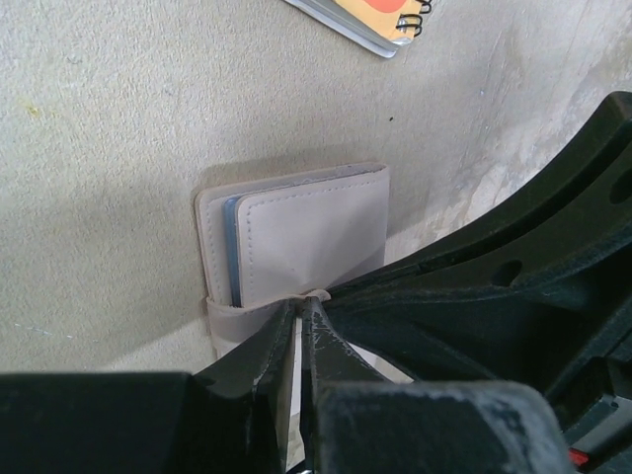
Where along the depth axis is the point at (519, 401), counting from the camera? 3.3 cm
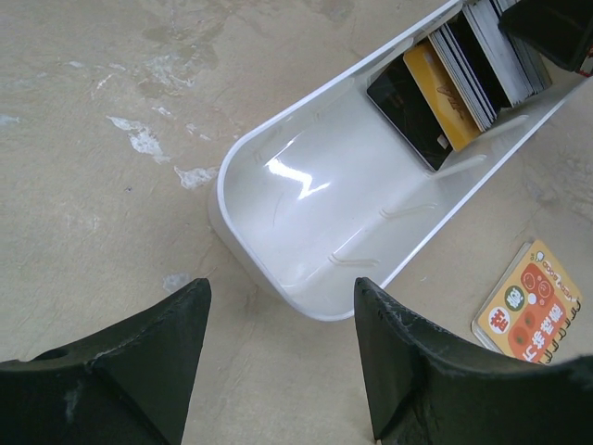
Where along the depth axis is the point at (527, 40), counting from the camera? 26.0 cm
